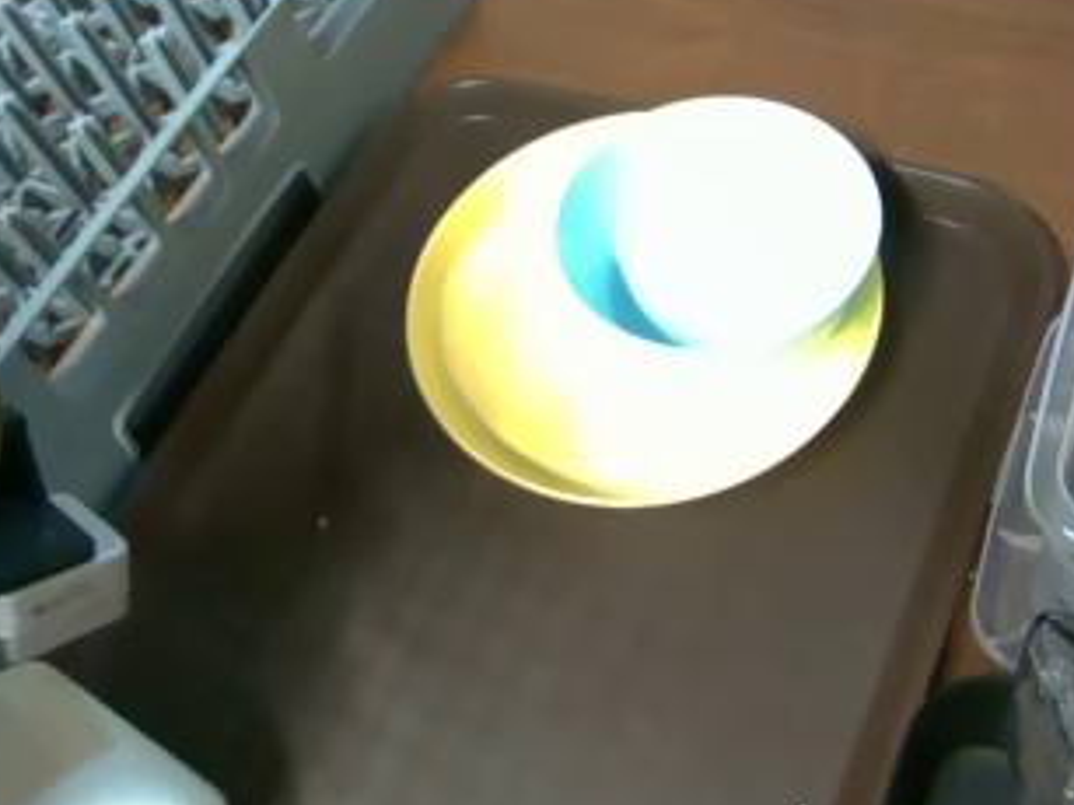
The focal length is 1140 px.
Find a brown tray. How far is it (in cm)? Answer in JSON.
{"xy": [537, 712], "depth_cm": 38.3}
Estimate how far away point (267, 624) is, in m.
0.43
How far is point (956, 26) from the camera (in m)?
0.50
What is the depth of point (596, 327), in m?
0.46
